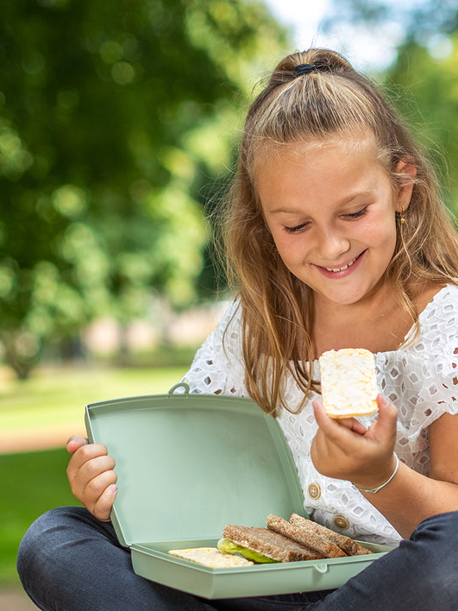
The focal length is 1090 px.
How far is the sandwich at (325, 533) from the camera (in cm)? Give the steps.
Opposite edges: (291, 514), (368, 554)
True size ≈ 19.4 cm
Size in pixels = sqrt((368 - 291)^2 + (554 - 514)^2) = 87 px
Depth = focal length * true size / size in pixels = 1090 * 19.4 / 87 = 243.1 cm
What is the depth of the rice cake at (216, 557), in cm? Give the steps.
Opposite edges: (176, 549), (247, 566)
True size ≈ 15.6 cm
Size in pixels = sqrt((247 - 176)^2 + (566 - 549)^2) = 73 px
Depth = focal length * true size / size in pixels = 1090 * 15.6 / 73 = 232.9 cm
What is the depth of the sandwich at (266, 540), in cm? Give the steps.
Opposite edges: (228, 524), (311, 559)
True size ≈ 19.5 cm
Size in pixels = sqrt((311 - 228)^2 + (559 - 524)^2) = 90 px
Depth = focal length * true size / size in pixels = 1090 * 19.5 / 90 = 236.2 cm
